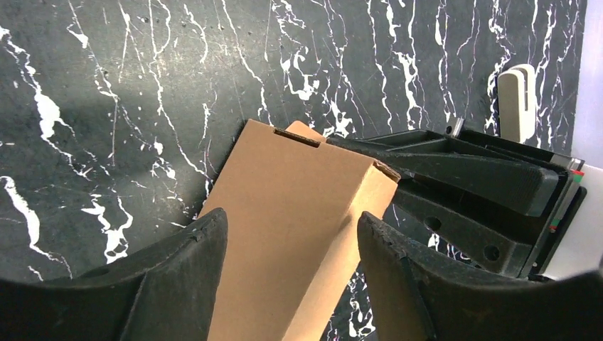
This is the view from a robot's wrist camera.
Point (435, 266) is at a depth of 7 cm.
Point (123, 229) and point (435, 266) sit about 23 cm from each other.
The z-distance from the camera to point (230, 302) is 17 cm.
